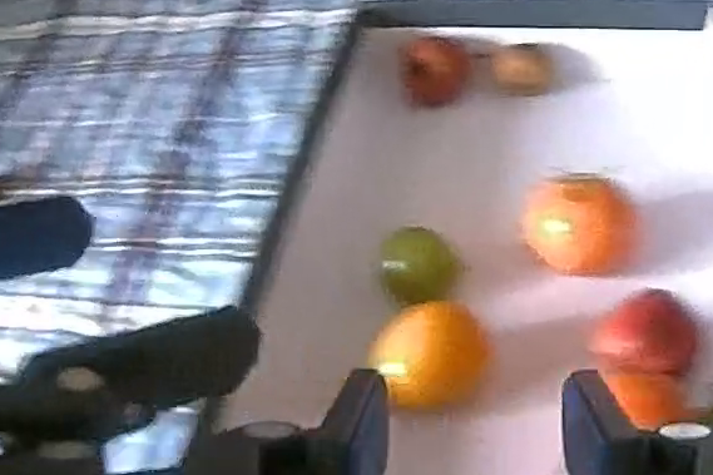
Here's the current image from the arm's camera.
**Question:** If this photo were flipped top to bottom, would the green fruit at (x=417, y=263) appear to the right or left of the tomato-like fruit at (x=578, y=223)?
**Answer:** left

**Question:** If the red apple and the green fruit at (x=417, y=263) traded places, would the green fruit at (x=417, y=263) then be on the left or right of the red apple in the photo?
**Answer:** right

**Question:** Imagine arms parked at each side of the frame. Which arm, left or right, would need to stretch more to reach the red apple?
**Answer:** left

